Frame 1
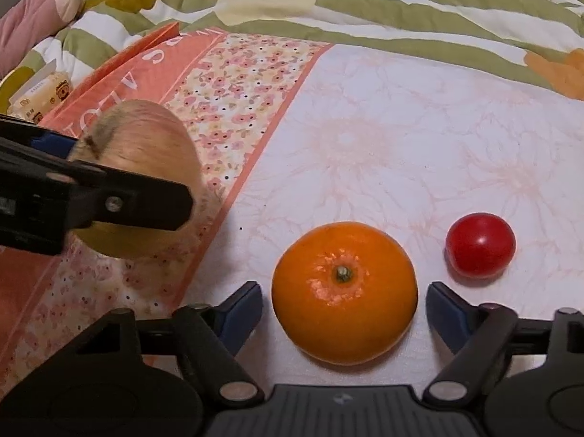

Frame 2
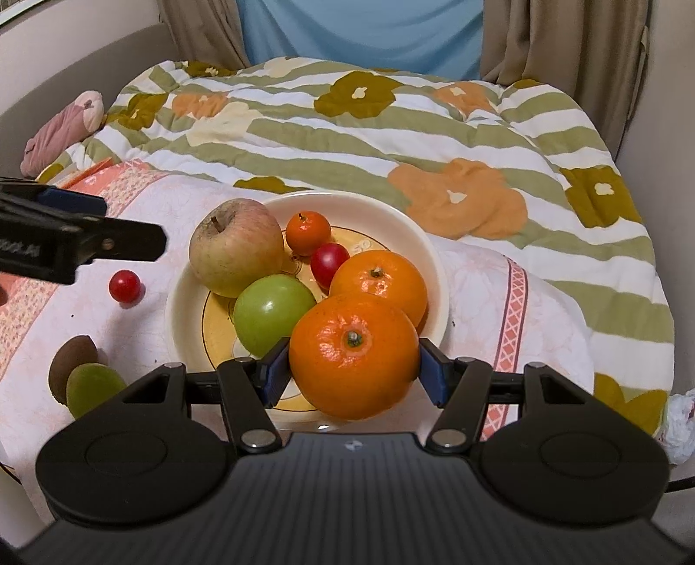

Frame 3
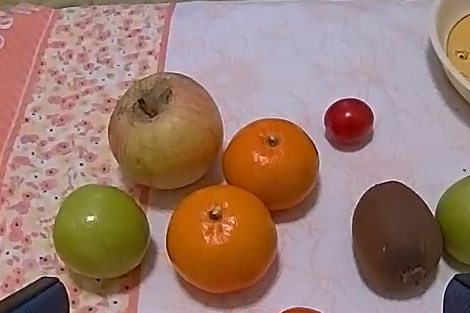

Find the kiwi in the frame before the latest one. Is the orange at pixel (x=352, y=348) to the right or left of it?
Right
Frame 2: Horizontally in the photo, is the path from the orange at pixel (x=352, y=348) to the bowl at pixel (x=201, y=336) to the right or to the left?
Left
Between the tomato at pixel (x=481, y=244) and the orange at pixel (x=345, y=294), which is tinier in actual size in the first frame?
The tomato
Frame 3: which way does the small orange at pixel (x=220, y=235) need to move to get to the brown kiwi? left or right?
Right
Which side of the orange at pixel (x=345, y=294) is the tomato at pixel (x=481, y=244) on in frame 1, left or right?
Right
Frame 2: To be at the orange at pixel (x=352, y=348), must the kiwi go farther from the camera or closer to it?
Closer
